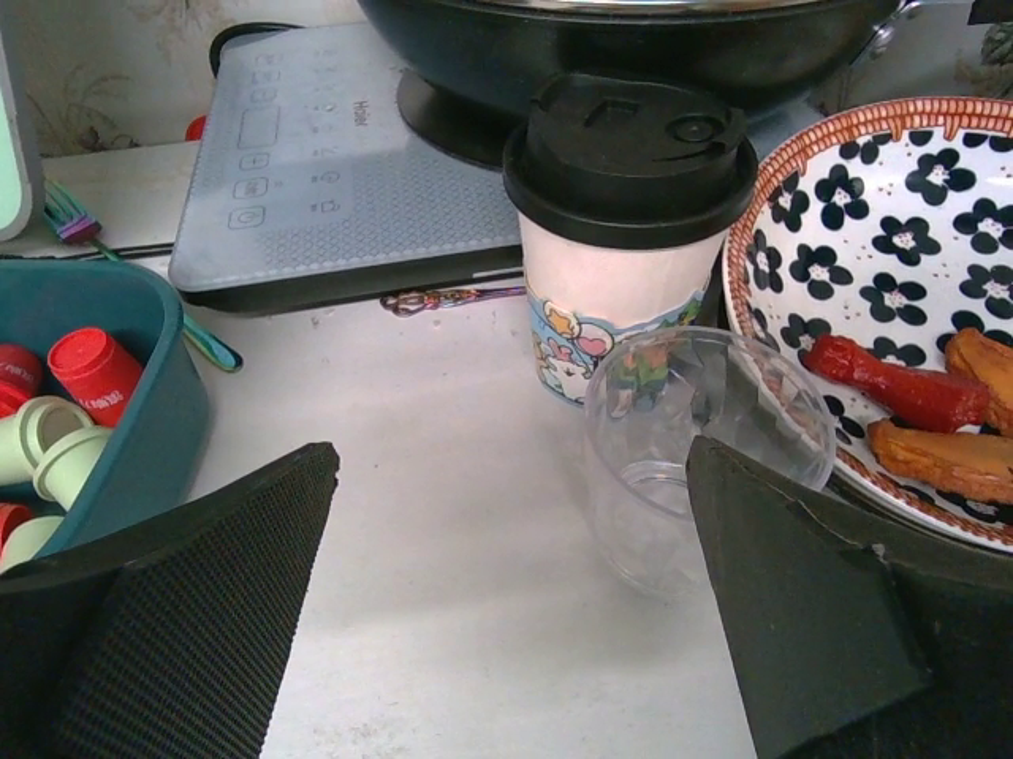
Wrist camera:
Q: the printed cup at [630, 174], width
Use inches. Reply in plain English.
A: To grasp the printed cup at [630, 174], the gripper must open about 3.2 in.
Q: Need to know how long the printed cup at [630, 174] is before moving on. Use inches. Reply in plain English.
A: The object referred to as the printed cup at [630, 174] is roughly 5.0 in long.
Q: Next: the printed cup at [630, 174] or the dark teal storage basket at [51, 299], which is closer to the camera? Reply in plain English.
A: Comparing the printed cup at [630, 174] and the dark teal storage basket at [51, 299], the smaller distance from the camera belongs to the printed cup.
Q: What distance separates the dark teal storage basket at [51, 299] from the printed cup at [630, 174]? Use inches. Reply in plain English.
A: In the real scene, the dark teal storage basket at [51, 299] and the printed cup at [630, 174] are separated by 9.9 in, point to point.
